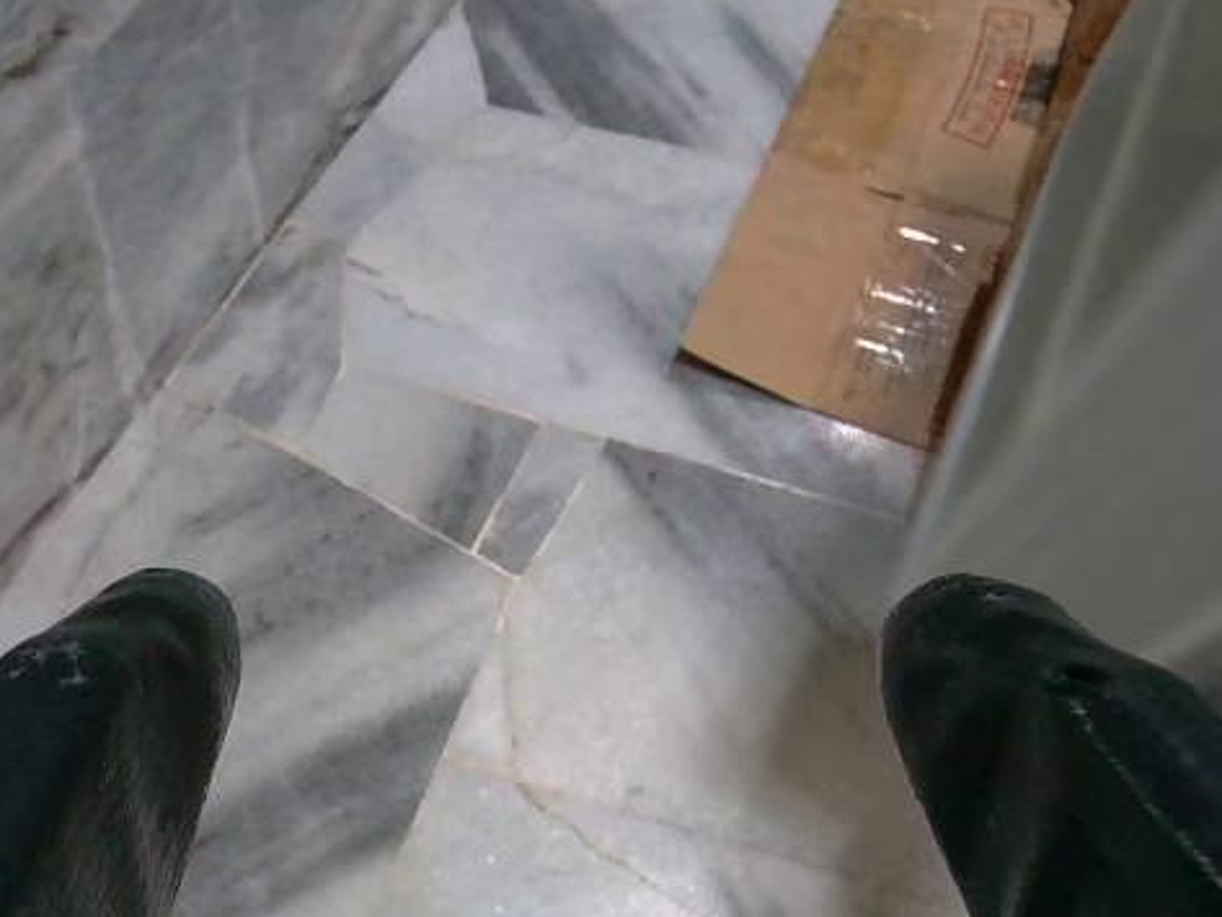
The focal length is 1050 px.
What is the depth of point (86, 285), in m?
0.940
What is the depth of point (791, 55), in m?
0.996
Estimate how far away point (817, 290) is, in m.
0.875
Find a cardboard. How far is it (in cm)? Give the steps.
Pixel: (866, 241)
Edges: (784, 124), (1017, 208)
Size in the image = √((1017 - 784)² + (208 - 124)²) = 248 px
Physical size ≈ 21.7 cm
Depth = focal length · physical size / size in the image = 1050 · 21.7 / 248 = 91.9 cm
